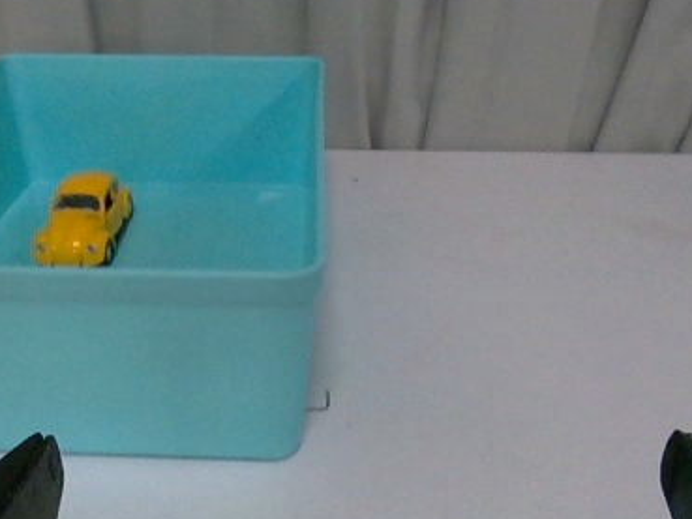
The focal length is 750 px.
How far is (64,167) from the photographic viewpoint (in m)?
0.58

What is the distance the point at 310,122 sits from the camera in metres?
0.56

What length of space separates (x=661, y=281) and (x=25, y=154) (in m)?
0.48

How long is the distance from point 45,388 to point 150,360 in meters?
0.05

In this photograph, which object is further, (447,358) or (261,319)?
(447,358)

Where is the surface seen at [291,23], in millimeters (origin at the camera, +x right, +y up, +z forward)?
(-44, 188, 600)

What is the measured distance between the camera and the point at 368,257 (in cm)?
53.5

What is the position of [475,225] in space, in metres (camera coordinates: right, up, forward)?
(0.098, 0.025, 0.585)

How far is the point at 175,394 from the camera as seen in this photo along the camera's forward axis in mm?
318

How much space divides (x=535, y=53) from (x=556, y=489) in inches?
15.19

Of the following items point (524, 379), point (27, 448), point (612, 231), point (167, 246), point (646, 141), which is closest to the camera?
point (27, 448)

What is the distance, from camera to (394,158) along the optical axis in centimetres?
66.5

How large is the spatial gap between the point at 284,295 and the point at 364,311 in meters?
0.18

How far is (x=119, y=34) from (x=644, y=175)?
463 mm

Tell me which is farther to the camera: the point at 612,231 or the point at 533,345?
the point at 612,231

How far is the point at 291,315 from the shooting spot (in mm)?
297

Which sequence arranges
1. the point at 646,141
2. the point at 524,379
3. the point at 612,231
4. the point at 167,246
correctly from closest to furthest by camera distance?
the point at 524,379 → the point at 167,246 → the point at 612,231 → the point at 646,141

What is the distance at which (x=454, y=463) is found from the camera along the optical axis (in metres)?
0.35

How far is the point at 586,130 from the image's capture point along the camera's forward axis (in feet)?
2.17

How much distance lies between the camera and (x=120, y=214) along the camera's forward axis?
51.1 cm

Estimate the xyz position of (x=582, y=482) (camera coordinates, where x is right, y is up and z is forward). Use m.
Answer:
(0.108, -0.103, 0.351)

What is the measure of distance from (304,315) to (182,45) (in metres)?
0.38

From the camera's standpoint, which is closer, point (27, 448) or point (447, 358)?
point (27, 448)
